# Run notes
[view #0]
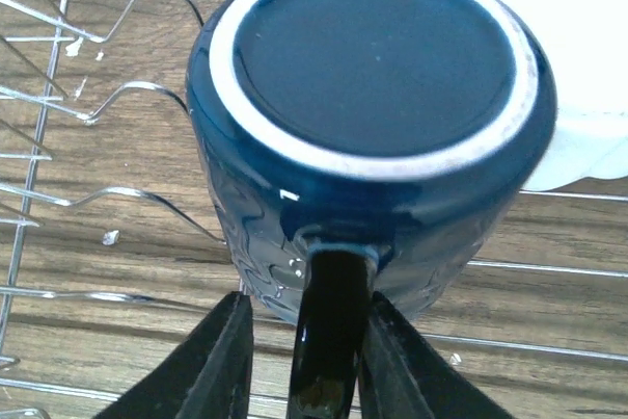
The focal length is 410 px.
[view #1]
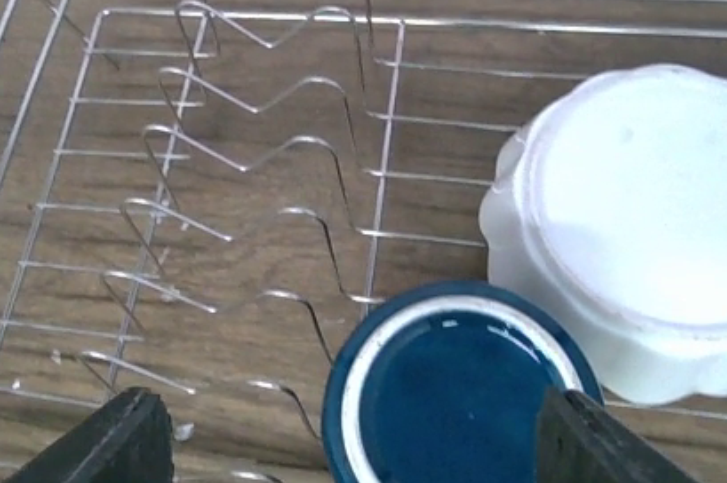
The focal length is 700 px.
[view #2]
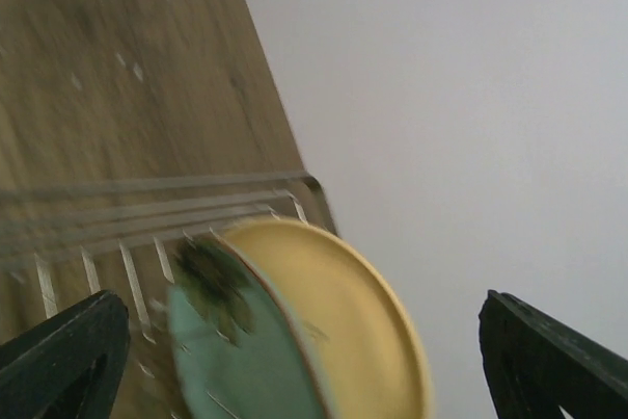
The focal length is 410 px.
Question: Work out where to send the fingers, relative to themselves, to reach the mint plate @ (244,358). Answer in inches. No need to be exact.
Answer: left: 1 inch / down: 6 inches / forward: 4 inches

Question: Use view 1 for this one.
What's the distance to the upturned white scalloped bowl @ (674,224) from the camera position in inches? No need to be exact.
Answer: about 10 inches

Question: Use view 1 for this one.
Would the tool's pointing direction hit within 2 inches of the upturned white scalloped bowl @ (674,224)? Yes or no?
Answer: no

